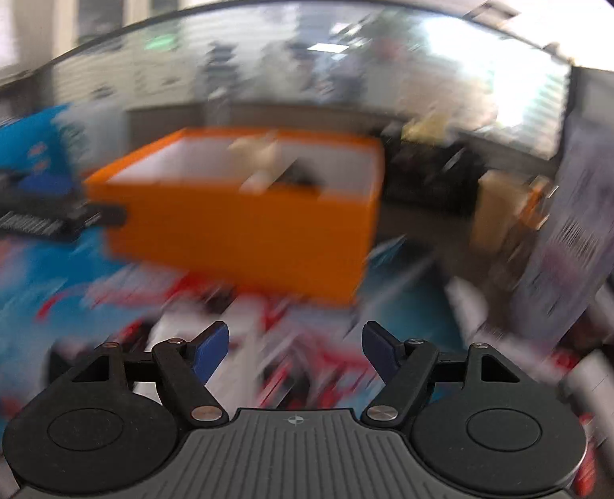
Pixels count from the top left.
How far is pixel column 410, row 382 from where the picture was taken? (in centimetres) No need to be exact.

7 centimetres

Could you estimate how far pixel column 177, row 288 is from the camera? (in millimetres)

268 millimetres

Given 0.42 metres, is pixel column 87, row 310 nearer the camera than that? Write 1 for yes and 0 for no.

1

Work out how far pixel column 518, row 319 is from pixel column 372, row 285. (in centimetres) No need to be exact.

16 centimetres

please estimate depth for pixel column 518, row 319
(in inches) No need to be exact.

9 inches

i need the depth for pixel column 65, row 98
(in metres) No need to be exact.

0.58 metres

